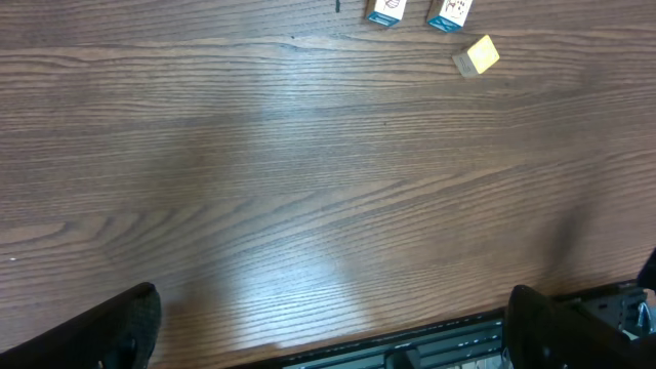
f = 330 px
hand lined up w/ the cube at column 379, row 16 to within 50 mm?
A: Yes
B: No
B

What is the remaining forward travel for the fingers to reach the cube at column 379, row 16?
A: 302 mm
B: 182 mm
C: 110 mm
A

How much should the hand move up or down, in its own frame, to line up with the blue-print block at column 438, row 22?
A: down: 73 mm
B: up: 73 mm
B

I'm aiming for the blue-print block at column 438, row 22: left or right from here?
A: right
B: left
A

How far ahead, along the approach direction, is the blue-print block at column 438, row 22 from the gripper fingers?
A: 161 mm
B: 635 mm
C: 320 mm
D: 1263 mm
C

